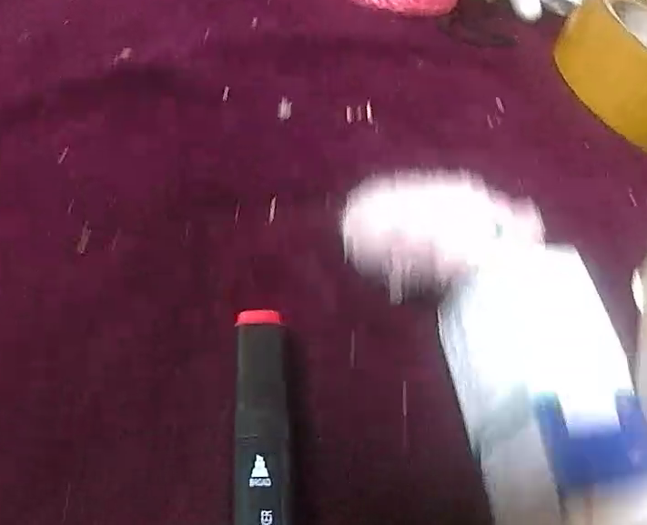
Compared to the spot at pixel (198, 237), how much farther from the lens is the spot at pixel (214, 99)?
0.048 meters
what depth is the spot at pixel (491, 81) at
0.268 meters
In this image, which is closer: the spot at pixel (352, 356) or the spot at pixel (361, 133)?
The spot at pixel (352, 356)
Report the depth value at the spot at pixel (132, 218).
0.173 meters
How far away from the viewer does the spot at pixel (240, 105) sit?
0.218 meters
